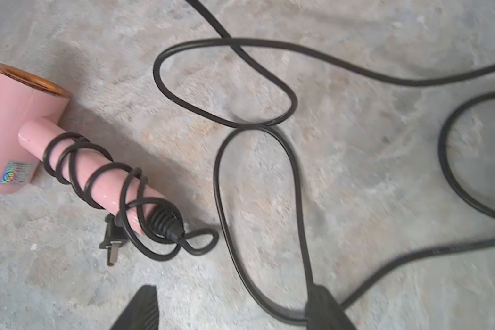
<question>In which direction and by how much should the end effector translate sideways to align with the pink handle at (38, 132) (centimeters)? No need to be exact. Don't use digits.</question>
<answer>left by nineteen centimetres</answer>
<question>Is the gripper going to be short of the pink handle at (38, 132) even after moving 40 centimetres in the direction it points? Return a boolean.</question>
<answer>false</answer>
